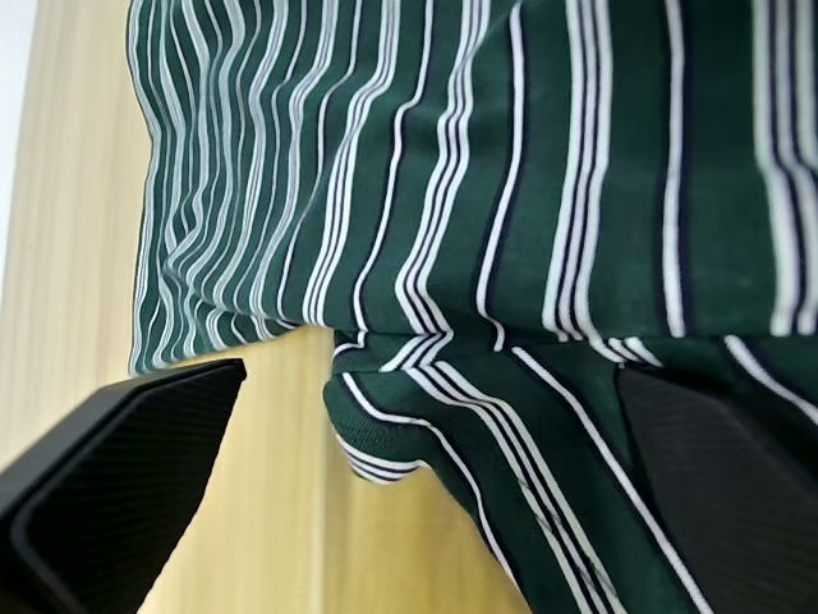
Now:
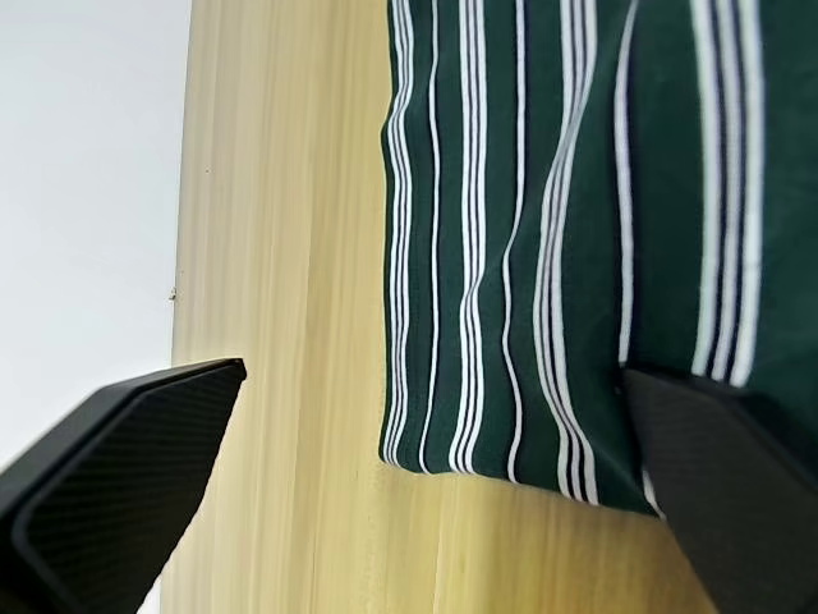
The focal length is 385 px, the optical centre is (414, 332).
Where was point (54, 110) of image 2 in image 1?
out of view
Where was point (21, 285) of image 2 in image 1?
out of view
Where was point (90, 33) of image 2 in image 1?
out of view
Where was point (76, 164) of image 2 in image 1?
out of view
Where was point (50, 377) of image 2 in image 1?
out of view
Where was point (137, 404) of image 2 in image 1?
on the gripper
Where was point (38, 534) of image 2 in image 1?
on the gripper
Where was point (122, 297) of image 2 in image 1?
out of view
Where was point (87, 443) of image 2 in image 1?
on the gripper
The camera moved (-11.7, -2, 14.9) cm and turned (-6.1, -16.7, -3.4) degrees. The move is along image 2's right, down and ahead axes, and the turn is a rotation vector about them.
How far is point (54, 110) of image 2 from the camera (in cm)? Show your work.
In image 1: out of view, so can't triangulate
Depth by eye ~ 47.7 cm
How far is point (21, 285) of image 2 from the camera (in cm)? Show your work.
In image 1: out of view, so can't triangulate
Depth by eye ~ 48.2 cm
